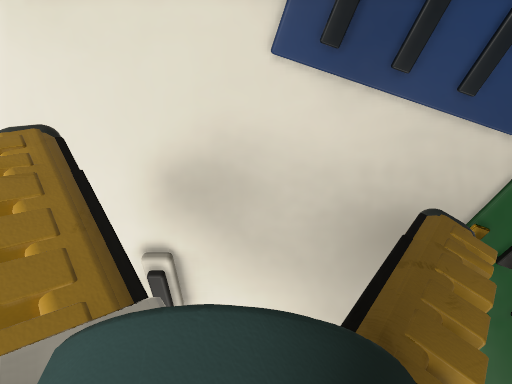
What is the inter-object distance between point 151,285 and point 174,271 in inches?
0.58

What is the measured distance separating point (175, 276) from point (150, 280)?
1.6 centimetres

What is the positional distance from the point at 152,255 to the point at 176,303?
41 millimetres

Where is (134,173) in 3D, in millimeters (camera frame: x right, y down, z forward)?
(-60, -9, 171)

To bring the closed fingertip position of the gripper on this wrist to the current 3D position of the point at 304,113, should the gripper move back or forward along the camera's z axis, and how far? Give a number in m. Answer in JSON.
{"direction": "forward", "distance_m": 0.033}

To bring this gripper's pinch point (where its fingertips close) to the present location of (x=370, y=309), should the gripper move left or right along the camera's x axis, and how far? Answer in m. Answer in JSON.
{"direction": "right", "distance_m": 0.029}

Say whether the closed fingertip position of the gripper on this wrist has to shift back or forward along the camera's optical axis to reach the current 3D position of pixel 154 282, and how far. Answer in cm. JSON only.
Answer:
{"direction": "forward", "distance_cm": 8.0}

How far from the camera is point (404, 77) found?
0.138 metres

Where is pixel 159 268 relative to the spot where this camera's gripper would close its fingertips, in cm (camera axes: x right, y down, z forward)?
(-5.2, 3.9, 8.2)

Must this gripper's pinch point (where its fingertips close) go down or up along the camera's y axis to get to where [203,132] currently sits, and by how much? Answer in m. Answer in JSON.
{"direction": "up", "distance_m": 0.032}

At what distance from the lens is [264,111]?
0.494ft

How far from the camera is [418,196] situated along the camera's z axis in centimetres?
17.6

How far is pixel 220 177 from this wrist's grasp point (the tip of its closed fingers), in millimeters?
56

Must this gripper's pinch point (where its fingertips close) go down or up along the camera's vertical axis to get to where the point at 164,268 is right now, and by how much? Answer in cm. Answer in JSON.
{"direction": "down", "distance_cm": 3.9}

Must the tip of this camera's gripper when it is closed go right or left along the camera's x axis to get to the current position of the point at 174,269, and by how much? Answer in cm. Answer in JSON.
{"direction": "left", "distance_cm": 4.4}

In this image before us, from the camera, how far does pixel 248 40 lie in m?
0.134

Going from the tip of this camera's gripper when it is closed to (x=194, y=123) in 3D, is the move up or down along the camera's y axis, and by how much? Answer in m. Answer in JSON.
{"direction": "up", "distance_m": 0.035}

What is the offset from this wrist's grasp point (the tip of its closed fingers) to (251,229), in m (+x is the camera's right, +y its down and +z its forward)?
(0.002, 0.016, 0.073)

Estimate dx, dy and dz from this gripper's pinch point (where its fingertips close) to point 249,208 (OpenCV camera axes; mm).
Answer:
(1, 4, 65)

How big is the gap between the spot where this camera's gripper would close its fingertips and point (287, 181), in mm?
58
